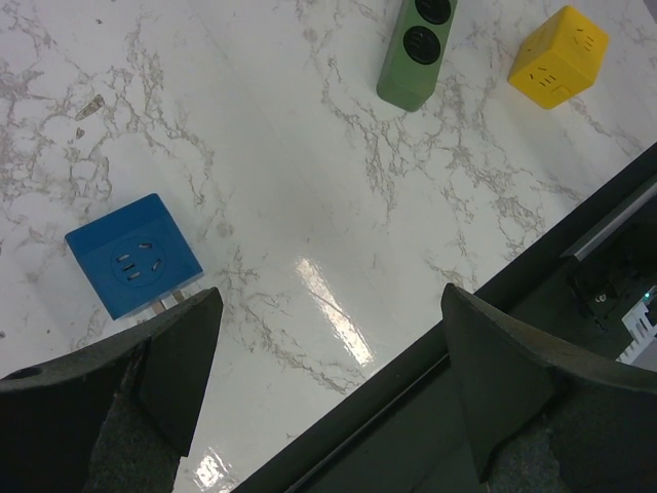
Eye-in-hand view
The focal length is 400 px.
If the blue cube plug and the green power strip were lined up directly in front of the lens without changing how far each is from it, which would be at least partly hidden, the green power strip or the blue cube plug?
1. the blue cube plug
2. the green power strip
-> 2. the green power strip
Where would you grab the blue cube plug, its left or right side, to pull it in toward the middle of the image?
1. left
2. right
-> 2. right
If the green power strip started tipping sideways toward the blue cube plug, which side of the green power strip, right or left as the camera sees it, would need a brace?
1. left
2. right
-> 1. left
If you swept your eyes up from the bottom edge of the picture, which of the green power strip or the blue cube plug would you come to first?
1. the green power strip
2. the blue cube plug
-> 2. the blue cube plug
If you slide a card upward over the picture from the bottom, which of the blue cube plug or the green power strip disappears sooner?
1. the blue cube plug
2. the green power strip
-> 1. the blue cube plug
